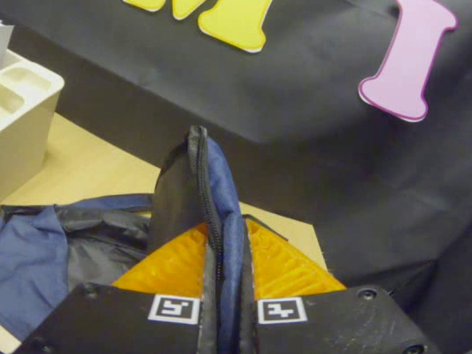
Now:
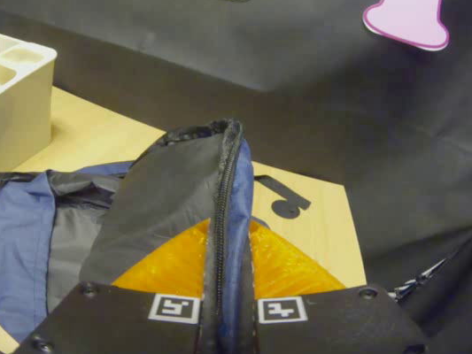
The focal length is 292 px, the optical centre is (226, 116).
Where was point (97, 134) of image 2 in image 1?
[89, 161]
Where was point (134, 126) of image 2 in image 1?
[125, 157]
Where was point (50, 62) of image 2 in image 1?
[57, 91]
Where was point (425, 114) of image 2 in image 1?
[394, 171]
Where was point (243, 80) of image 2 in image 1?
[238, 128]
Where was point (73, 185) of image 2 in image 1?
[83, 222]
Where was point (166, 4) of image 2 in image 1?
[174, 43]
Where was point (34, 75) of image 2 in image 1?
[42, 105]
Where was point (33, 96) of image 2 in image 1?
[35, 125]
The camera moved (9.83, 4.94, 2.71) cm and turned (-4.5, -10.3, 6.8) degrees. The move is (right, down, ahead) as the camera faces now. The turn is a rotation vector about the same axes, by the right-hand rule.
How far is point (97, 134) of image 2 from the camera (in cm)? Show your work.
Same point in image 1: (89, 161)
Lens distortion: too large to triangulate
Estimated depth ≈ 58.5 cm
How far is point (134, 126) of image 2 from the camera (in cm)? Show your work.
Same point in image 1: (125, 157)
Lens distortion: too large to triangulate
Estimated depth ≈ 65.1 cm
